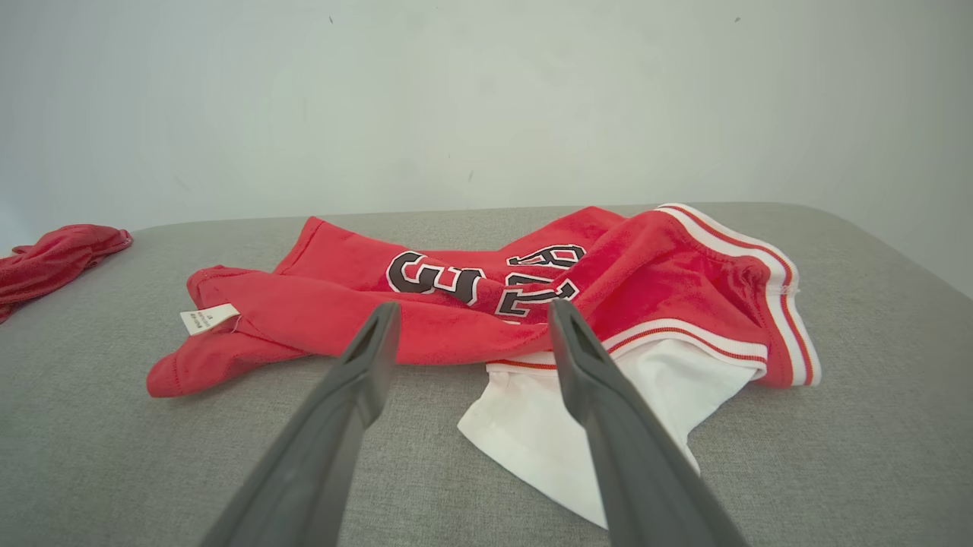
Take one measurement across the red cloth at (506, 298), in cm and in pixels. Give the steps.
Physical span ≈ 41.1 cm
Opposite edges: (196, 303), (793, 294)
Span in pixels = √((793 − 196)² + (303 − 294)²) = 597 px
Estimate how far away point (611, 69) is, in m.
0.526
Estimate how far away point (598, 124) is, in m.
0.568
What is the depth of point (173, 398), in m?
0.251
